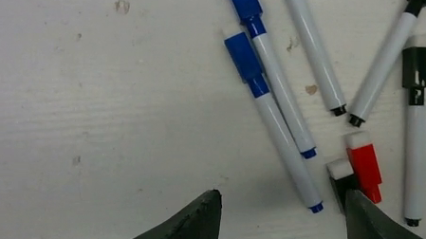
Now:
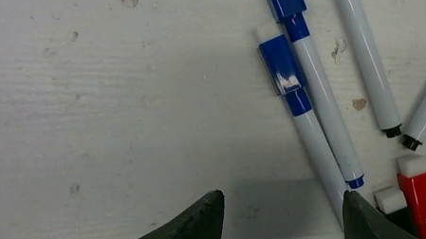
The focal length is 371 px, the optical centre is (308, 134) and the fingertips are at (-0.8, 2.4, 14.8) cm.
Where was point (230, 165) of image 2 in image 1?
[204, 141]
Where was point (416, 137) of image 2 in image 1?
[359, 115]
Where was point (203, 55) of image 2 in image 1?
[180, 50]
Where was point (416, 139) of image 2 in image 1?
[359, 117]
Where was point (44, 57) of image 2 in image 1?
[54, 53]
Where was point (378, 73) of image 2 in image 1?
[322, 62]
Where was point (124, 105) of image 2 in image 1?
[117, 92]
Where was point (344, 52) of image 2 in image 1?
[297, 47]
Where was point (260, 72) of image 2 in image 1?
[226, 63]
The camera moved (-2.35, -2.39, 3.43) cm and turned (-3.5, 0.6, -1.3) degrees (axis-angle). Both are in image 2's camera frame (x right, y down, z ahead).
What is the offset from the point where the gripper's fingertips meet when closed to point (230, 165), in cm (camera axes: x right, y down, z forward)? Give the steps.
Match in image 1: (204, 141)
Lens distortion: small
Without the rotation = (204, 141) rotated by (3.5, -0.6, 1.3) degrees = (200, 116)
Parallax in y = 116 - 165 = -49 px
Pixels from centre = 116 - 134 = -18 px
Depth = (focal length × move down - pixels from centre × move ahead) / parallax = (371 × (-2.39) - (-18) × 3.43) / (-49) = (-886.69 - (-61.74)) / (-49) = -824.95 / (-49) = 16.8 cm
Right of the camera = (x - centre x) × depth / focal length = (230 - 308) × 16.8 / 371 = -3.5 cm
Down from the camera = (y - centre y) × depth / focal length = (165 - 134) × 16.8 / 371 = 1.4 cm
From the fingertips = (right, down, depth) - fingertips = (-3.5, 1.4, 16.8) - (-0.8, 2.4, 14.8) = (-2.7, -1.0, 2.0) cm
If I closed now, would that point be between the fingertips? no
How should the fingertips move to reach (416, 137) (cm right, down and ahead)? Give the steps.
Match in image 1: (359, 115)
Lens distortion: small
Without the rotation = (359, 115) rotated by (3.5, -0.6, 1.3) degrees = (356, 93)
Parallax in x = 356 - 416 = -60 px
Pixels from centre = 356 - 308 = 48 px
Depth = (focal length × move right - pixels from centre × move ahead) / parallax = (371 × (-2.35) - 48 × 3.43) / (-60) = (-871.85 - 164.64) / (-60) = -1036.49 / (-60) = 17.3 cm
Right of the camera = (x - centre x) × depth / focal length = (416 - 308) × 17.3 / 371 = 5.0 cm
Down from the camera = (y - centre y) × depth / focal length = (137 - 134) × 17.3 / 371 = 0.1 cm
From the fingertips = (right, down, depth) - fingertips = (5.0, 0.1, 17.3) - (-0.8, 2.4, 14.8) = (5.8, -2.3, 2.5) cm
If I closed now, would that point be between the fingertips? no
